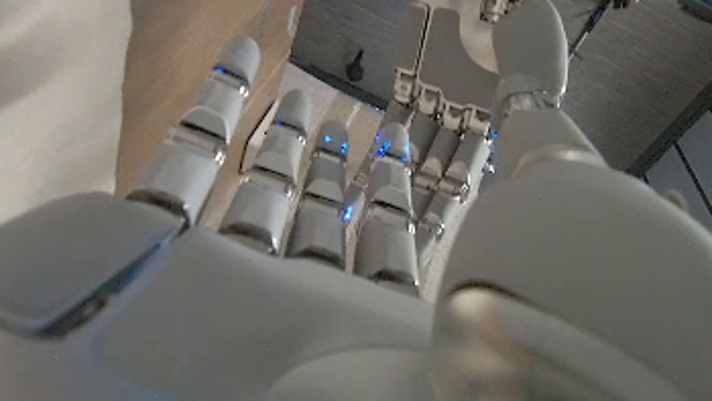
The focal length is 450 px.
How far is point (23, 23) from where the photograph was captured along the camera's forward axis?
0.197m

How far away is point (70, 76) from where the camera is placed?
241 millimetres

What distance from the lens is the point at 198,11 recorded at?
1.235 ft

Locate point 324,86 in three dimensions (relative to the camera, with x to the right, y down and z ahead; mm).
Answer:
(-70, -244, 1018)

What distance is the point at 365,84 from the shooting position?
215.0 cm

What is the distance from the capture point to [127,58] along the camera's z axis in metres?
0.301

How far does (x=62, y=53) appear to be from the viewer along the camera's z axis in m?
0.228

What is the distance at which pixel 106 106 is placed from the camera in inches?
11.43

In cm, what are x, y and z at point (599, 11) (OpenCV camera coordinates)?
(94.9, -68.3, 166.0)

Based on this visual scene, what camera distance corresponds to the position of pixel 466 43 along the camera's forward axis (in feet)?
0.945

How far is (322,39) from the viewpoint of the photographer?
6.746 ft

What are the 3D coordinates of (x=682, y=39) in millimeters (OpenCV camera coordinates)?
(1298, -591, 1684)
